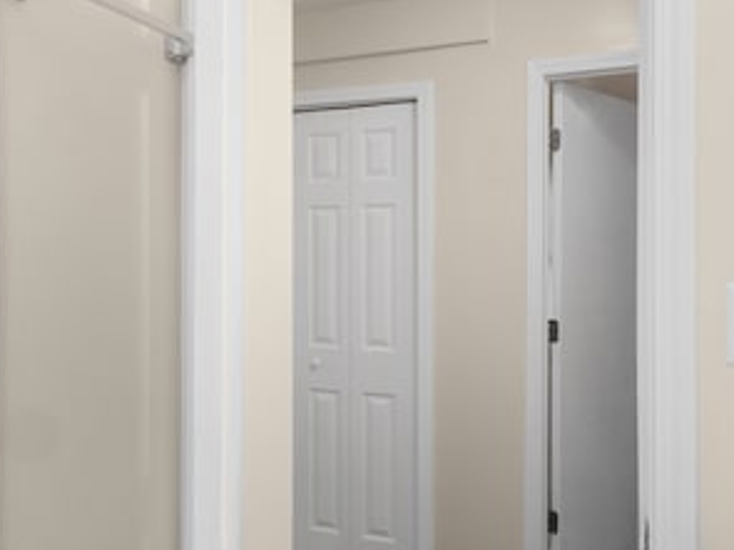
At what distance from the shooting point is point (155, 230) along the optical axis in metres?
0.83

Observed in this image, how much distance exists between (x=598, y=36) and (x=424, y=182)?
798 mm

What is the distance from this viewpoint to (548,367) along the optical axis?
3285 mm

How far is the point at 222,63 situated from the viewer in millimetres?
716

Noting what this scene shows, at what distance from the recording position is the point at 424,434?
3.38 m

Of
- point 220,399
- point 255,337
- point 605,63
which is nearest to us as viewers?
point 220,399

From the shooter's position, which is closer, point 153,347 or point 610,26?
point 153,347

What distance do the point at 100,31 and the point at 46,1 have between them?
99 mm

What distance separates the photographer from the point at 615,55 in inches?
122

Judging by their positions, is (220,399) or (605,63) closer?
(220,399)

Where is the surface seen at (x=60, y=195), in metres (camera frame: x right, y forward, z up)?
(-0.34, 0.90, 0.09)

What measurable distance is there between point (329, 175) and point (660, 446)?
2511mm

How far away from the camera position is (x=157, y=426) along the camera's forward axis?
32.9 inches

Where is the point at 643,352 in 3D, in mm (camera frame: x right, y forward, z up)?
(357, 1195, -100)

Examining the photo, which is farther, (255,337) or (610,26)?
(610,26)

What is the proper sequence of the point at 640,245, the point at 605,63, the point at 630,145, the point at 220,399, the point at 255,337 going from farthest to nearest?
the point at 630,145, the point at 605,63, the point at 255,337, the point at 640,245, the point at 220,399

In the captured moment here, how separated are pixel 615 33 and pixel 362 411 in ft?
5.57

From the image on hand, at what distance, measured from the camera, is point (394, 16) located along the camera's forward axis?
335 centimetres

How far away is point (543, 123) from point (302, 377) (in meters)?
1.38

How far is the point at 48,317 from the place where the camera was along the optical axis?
3.06 feet

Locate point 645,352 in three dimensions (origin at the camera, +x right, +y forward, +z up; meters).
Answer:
(0.36, 1.19, -0.10)

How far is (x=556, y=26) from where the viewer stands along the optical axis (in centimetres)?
318

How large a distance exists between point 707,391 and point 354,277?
2.40 meters
